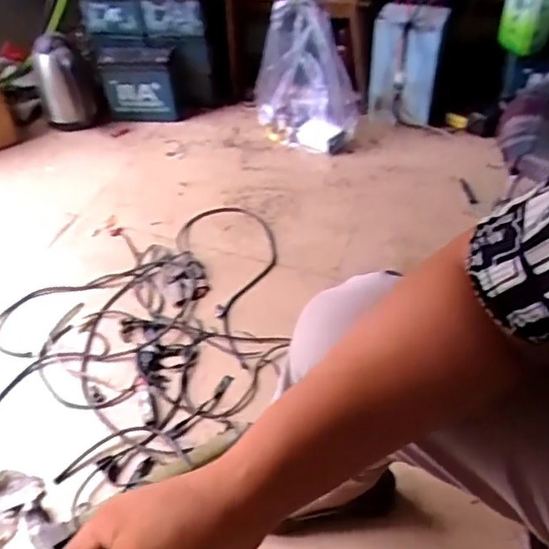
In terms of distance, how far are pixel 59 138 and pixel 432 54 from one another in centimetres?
98.4

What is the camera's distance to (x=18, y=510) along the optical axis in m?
0.839

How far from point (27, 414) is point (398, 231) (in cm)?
84.5

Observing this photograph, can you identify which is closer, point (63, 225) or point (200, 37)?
point (63, 225)

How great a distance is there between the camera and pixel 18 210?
4.408ft

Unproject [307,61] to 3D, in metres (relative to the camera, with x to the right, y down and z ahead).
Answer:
(0.081, -0.529, 1.440)

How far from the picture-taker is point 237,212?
130.4 centimetres

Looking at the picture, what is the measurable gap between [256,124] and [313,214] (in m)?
0.369

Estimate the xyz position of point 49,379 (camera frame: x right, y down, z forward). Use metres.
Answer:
(-0.386, 0.181, 0.991)

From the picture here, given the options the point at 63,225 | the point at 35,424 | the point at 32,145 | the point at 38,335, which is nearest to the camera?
the point at 35,424

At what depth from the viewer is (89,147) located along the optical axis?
4.950 ft

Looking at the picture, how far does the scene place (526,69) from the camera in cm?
144.2

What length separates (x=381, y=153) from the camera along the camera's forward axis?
1482 mm

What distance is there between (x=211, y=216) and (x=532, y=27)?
0.850 metres

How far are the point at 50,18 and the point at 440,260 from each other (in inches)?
67.79

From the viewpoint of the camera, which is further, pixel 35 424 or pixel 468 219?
pixel 468 219

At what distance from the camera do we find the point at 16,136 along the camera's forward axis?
1515 millimetres

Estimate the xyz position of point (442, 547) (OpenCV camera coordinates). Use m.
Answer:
(0.230, 0.374, 0.782)

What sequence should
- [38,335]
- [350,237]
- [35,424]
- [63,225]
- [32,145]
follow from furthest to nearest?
[32,145], [63,225], [350,237], [38,335], [35,424]

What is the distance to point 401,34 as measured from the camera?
137.7 cm

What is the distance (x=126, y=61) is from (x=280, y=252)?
0.722 meters

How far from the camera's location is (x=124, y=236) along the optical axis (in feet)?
4.139

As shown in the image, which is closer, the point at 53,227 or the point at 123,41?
the point at 53,227
